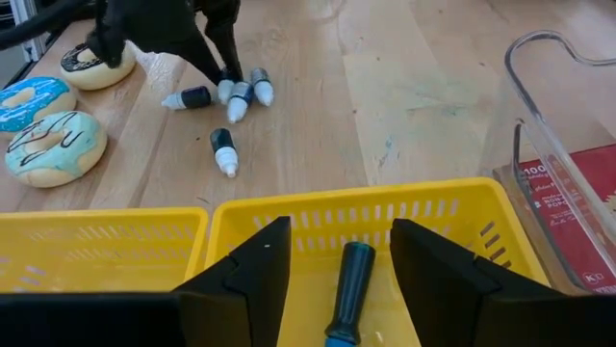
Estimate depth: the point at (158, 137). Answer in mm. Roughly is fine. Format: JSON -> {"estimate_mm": 303}
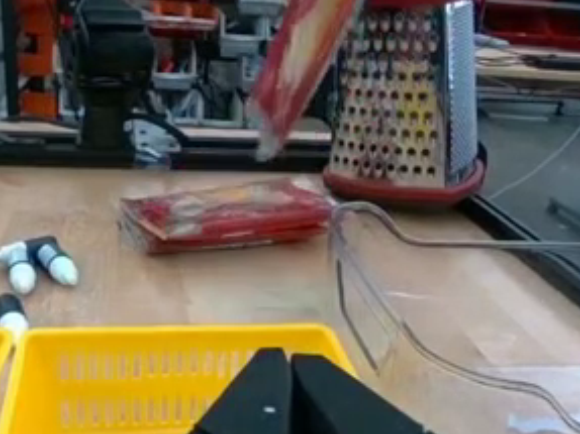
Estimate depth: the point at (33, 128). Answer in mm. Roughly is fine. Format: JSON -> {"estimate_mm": 759}
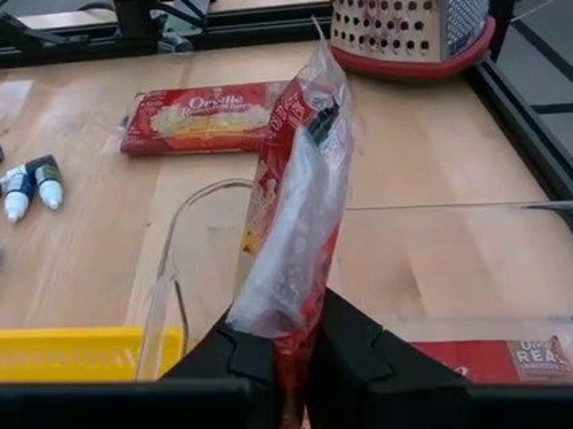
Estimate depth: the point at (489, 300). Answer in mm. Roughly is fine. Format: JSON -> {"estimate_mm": 273}
